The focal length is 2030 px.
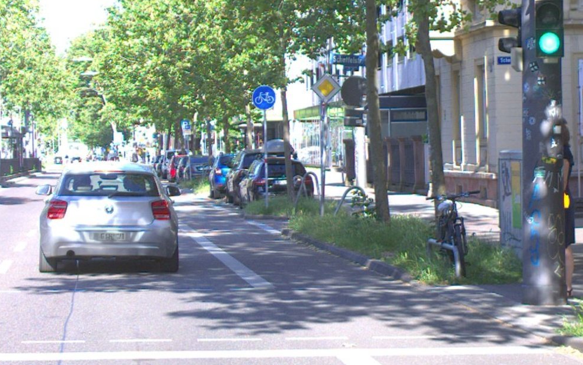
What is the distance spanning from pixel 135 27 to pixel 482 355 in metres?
60.3

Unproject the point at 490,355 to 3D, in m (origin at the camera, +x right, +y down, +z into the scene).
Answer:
(1.50, 1.30, 15.43)

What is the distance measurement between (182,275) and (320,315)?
19.4ft

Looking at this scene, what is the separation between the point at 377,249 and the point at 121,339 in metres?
14.6

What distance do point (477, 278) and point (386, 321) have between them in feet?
15.0

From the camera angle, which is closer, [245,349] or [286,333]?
[245,349]

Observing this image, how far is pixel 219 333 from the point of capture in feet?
57.9

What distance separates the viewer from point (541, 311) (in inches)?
762

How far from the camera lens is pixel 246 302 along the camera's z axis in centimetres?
2152

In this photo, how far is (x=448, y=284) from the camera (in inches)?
908

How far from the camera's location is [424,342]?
54.2 feet

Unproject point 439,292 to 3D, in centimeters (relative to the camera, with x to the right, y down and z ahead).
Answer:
(166, 122, 2271)

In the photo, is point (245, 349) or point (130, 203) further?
point (130, 203)

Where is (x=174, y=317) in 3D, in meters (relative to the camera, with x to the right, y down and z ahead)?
(-1.11, 1.27, 19.21)

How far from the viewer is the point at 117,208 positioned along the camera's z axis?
24747mm

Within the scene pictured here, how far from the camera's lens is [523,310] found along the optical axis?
19.6m

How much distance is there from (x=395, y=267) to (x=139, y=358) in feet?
37.8

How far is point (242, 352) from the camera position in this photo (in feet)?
52.0

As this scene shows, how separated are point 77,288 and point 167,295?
69.3 inches

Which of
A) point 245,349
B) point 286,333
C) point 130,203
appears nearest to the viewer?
point 245,349

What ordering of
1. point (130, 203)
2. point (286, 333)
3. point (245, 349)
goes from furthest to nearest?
point (130, 203), point (286, 333), point (245, 349)

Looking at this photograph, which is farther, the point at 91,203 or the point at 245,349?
the point at 91,203

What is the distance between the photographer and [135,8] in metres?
74.6
